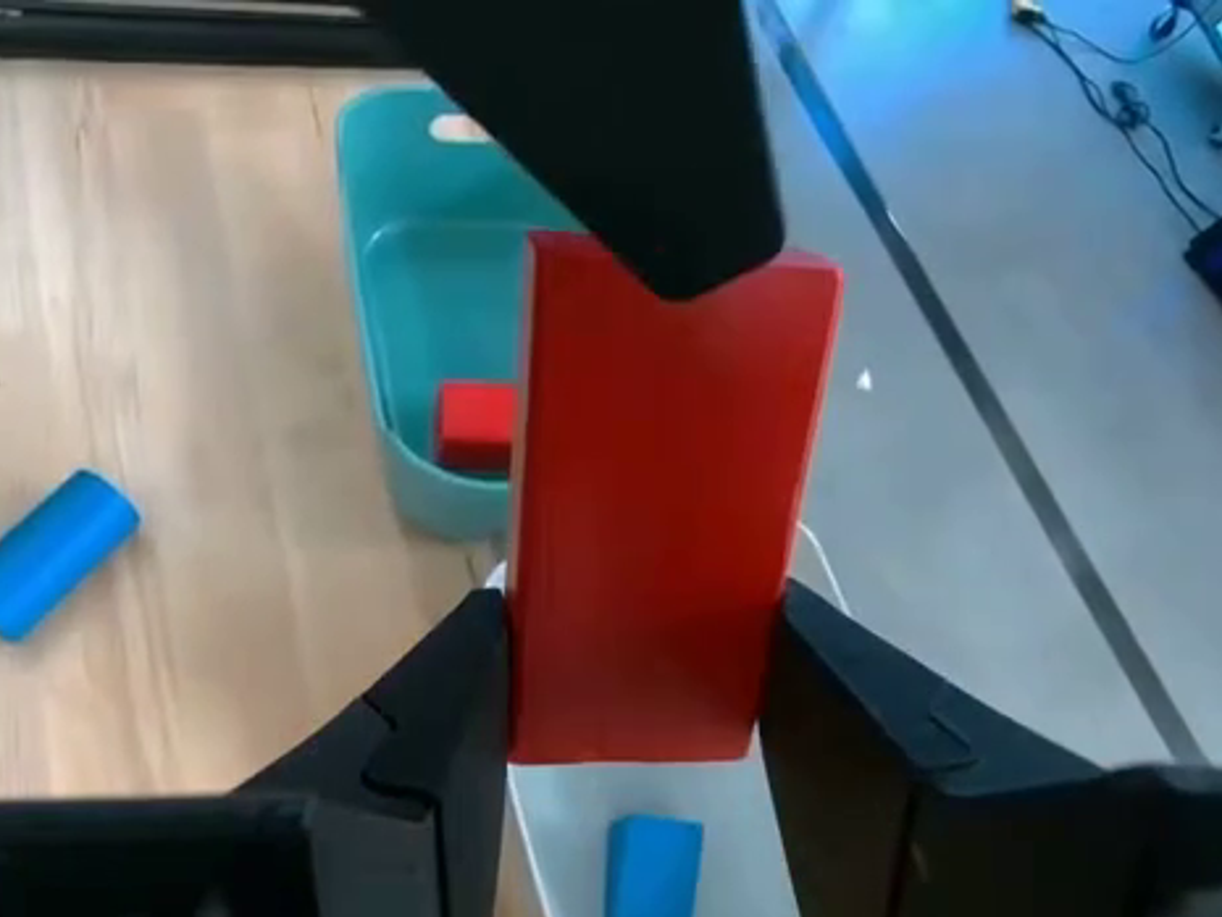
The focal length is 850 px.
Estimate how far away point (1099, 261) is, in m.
2.205
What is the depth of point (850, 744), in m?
0.072
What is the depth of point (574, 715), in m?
0.097
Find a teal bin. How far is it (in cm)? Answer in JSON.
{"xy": [442, 206], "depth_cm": 44.0}
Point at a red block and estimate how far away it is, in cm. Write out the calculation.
Location: (671, 390)
Endpoints: (514, 495), (794, 517)
Size in the image = √((794 - 514)² + (517 - 495)²) = 281 px
True size ≈ 3.0 cm
Depth = focal length · true size / size in the image = 850 · 3.0 / 281 = 9.1 cm
